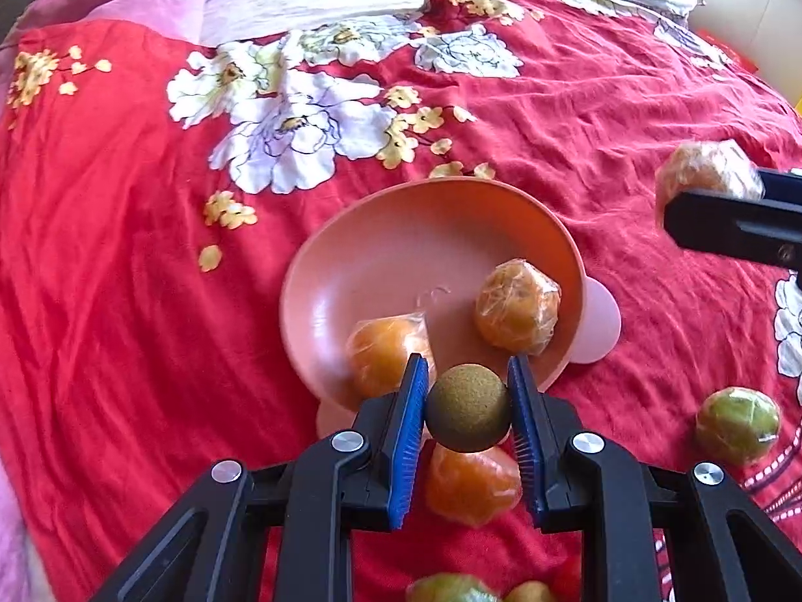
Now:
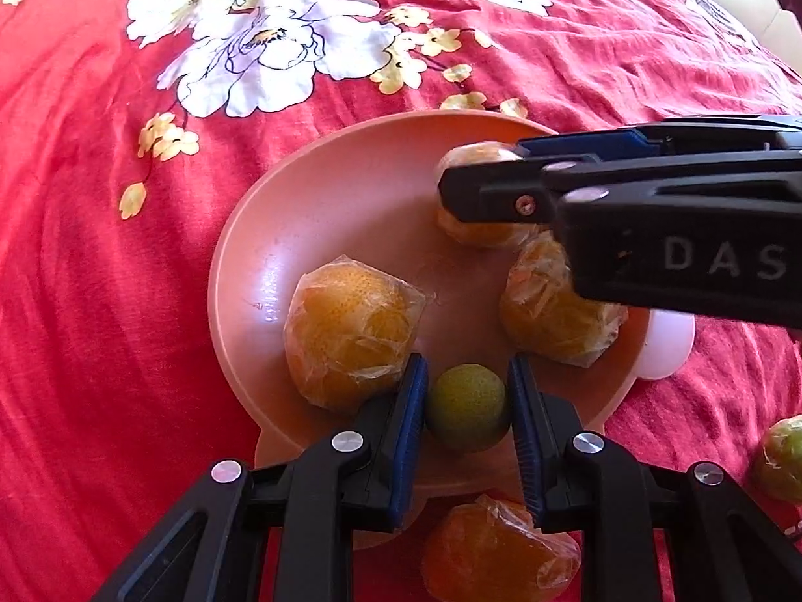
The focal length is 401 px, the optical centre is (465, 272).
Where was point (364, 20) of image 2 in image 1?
[368, 102]
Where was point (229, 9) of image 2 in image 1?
[256, 93]
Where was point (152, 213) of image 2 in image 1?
[228, 267]
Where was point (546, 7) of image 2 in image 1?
[517, 67]
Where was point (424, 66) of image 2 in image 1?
[416, 142]
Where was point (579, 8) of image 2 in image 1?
[547, 63]
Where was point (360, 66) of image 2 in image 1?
[368, 146]
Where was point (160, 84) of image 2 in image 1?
[213, 164]
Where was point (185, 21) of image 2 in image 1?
[221, 105]
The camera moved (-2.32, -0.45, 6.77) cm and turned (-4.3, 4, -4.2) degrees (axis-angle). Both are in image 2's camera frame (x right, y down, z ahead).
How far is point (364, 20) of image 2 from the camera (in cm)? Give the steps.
Same point in image 1: (368, 102)
Lens distortion: too large to triangulate
Estimated depth ≈ 21.1 cm
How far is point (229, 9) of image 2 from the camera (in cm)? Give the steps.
Same point in image 1: (256, 93)
Lens distortion: too large to triangulate
Estimated depth ≈ 21.7 cm
